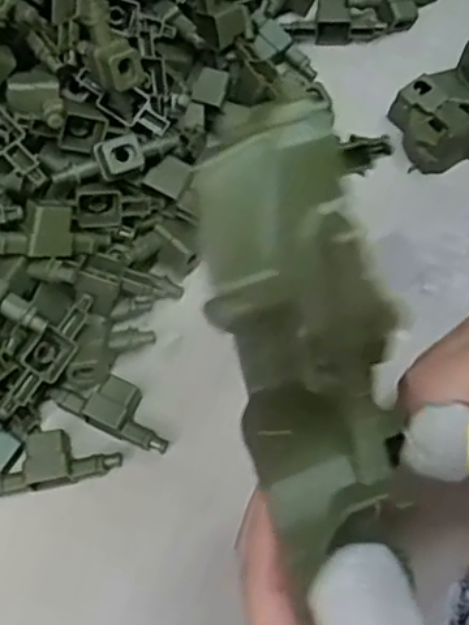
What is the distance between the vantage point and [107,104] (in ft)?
1.285

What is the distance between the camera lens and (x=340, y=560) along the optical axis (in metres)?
0.217

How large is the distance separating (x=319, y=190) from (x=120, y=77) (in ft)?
0.698

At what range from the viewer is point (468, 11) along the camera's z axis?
0.473m

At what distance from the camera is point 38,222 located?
35.6 cm

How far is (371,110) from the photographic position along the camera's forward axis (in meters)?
0.464

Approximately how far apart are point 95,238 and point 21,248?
0.040 m

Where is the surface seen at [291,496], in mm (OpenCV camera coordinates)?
(18, 55, 228)

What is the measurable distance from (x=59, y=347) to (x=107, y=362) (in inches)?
1.02

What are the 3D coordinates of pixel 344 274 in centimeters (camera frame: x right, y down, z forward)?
(2.8, -1.0, 18.7)

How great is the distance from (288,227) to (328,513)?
9.0 cm

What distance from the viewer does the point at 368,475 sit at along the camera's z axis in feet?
0.744

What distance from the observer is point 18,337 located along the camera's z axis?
366mm

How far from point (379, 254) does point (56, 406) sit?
197 mm

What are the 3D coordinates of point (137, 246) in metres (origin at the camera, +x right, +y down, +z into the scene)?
(-0.050, -0.036, 0.388)

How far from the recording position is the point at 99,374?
1.262 feet

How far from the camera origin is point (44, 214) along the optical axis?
357mm
